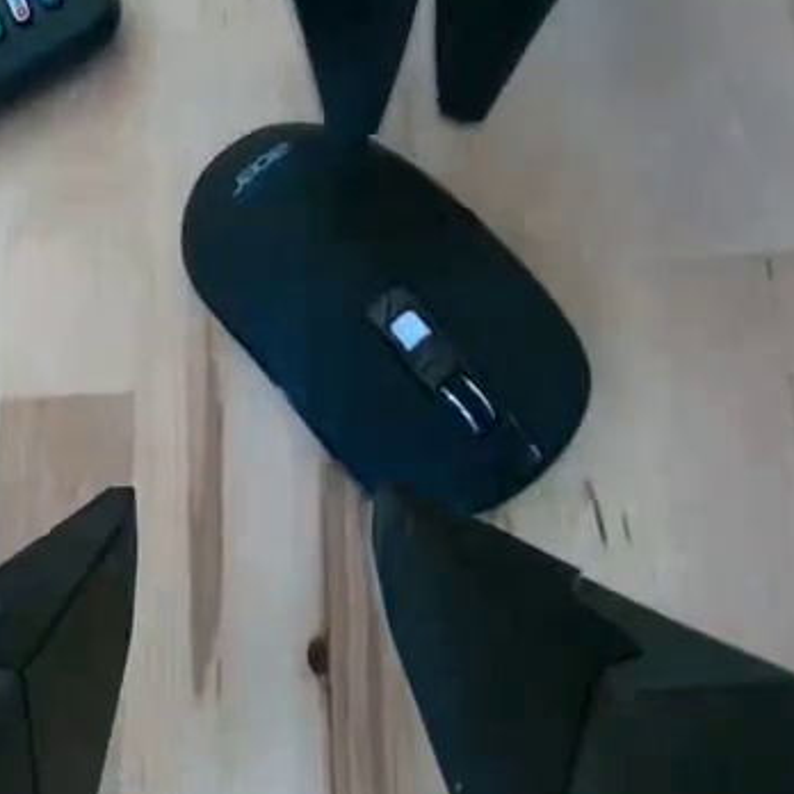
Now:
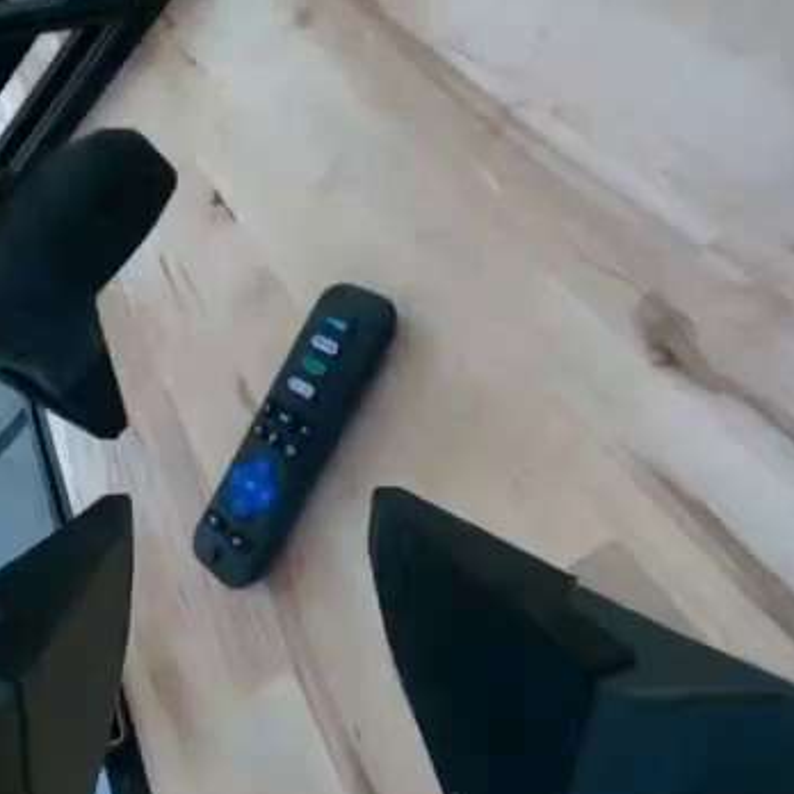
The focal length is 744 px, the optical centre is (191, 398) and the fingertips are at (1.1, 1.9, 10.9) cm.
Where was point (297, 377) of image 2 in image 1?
out of view
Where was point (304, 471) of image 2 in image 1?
out of view
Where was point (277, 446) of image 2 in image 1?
out of view
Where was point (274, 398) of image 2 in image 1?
out of view
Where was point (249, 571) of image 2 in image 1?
out of view
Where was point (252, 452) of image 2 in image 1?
out of view
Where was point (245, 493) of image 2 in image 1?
out of view
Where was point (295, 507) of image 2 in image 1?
out of view
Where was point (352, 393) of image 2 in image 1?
[17, 80]
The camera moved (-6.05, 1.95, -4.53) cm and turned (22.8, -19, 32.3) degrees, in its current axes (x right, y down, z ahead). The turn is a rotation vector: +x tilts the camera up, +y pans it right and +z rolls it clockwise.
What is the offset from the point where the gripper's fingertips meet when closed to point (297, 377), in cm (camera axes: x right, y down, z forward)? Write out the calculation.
Match in image 1: out of view, so can't triangulate
Estimated depth ≈ 31.7 cm
Right of the camera = (x - centre x) * depth / focal length = (297 - 191) * 31.7 / 744 = 4.5 cm
Down from the camera = (y - centre y) * depth / focal length = (377 - 398) * 31.7 / 744 = -0.9 cm
Offset = (right, down, depth) - fingertips = (4.5, -0.9, 31.7) - (1.1, 1.9, 10.9) = (3.4, -2.8, 20.8) cm
If I closed now, would that point be between the fingertips? no
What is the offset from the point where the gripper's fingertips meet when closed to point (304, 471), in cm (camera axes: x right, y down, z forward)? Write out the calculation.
Match in image 1: out of view, so can't triangulate
Estimated depth ≈ 30.6 cm
Right of the camera = (x - centre x) * depth / focal length = (304 - 191) * 30.6 / 744 = 4.6 cm
Down from the camera = (y - centre y) * depth / focal length = (471 - 398) * 30.6 / 744 = 3.0 cm
Offset = (right, down, depth) - fingertips = (4.6, 3.0, 30.6) - (1.1, 1.9, 10.9) = (3.5, 1.1, 19.7) cm
If I closed now, would that point be between the fingertips? no
